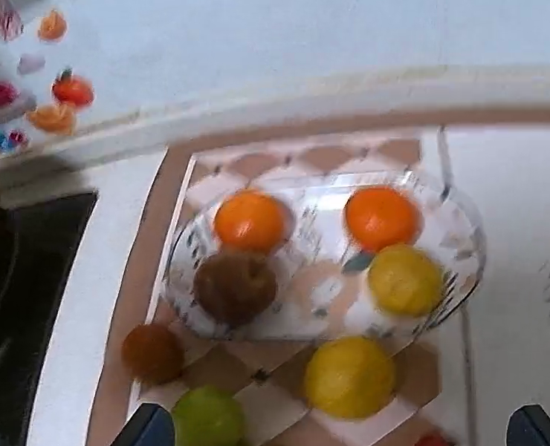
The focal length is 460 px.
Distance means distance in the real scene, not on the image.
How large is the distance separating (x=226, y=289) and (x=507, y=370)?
0.225 meters

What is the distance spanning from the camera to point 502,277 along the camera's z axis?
1.148 ft

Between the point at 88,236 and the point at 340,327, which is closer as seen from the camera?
the point at 340,327

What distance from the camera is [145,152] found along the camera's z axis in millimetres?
591

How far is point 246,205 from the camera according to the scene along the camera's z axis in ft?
1.305

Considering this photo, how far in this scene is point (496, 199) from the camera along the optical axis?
39.8 cm

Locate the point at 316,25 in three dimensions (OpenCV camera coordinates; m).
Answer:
(0.037, -0.204, 0.440)

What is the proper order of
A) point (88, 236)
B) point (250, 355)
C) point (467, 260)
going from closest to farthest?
point (467, 260) < point (250, 355) < point (88, 236)

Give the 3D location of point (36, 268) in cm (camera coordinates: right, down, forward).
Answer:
(-30.2, 4.7, 52.0)

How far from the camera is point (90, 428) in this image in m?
0.372

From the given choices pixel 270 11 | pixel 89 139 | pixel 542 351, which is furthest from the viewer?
pixel 89 139

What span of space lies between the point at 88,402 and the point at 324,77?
41.8cm

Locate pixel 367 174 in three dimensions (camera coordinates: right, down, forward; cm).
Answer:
(9.3, -5.1, 45.8)

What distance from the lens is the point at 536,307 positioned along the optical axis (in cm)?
32.5

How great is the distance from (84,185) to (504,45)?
54.4 cm

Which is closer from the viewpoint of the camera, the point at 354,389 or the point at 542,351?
the point at 354,389

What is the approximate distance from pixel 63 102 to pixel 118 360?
1.138 ft

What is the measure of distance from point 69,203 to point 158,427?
0.542 m

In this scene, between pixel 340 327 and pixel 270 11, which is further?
pixel 270 11

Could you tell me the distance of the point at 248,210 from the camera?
15.58 inches

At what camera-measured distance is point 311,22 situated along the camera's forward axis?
43.8cm

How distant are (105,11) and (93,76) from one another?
0.098m

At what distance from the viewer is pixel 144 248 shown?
0.485m
